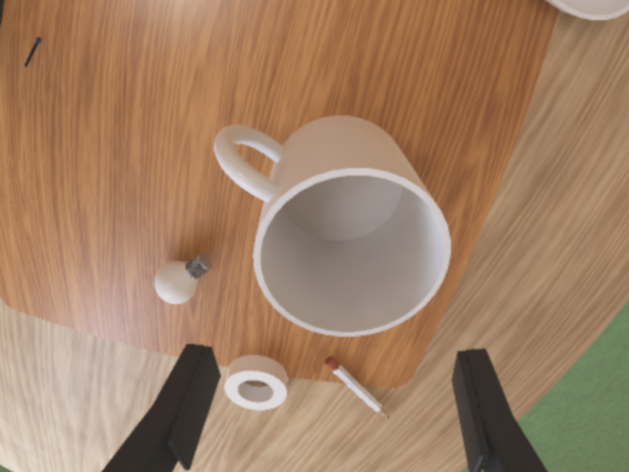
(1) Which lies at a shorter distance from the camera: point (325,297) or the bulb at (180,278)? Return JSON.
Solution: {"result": "point (325,297)"}
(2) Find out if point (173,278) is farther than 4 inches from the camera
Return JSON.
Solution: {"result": true}
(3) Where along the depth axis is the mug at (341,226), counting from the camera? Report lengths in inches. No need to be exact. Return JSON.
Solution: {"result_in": 11}
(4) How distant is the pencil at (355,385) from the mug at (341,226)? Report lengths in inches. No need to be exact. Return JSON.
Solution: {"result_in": 6}
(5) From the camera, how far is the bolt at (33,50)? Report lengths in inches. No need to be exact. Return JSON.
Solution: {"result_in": 9}
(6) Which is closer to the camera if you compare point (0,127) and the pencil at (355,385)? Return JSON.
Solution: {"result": "point (0,127)"}
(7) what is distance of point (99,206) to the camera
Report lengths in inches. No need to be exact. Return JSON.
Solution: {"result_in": 11}
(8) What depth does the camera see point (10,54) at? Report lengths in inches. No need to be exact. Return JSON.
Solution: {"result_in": 9}
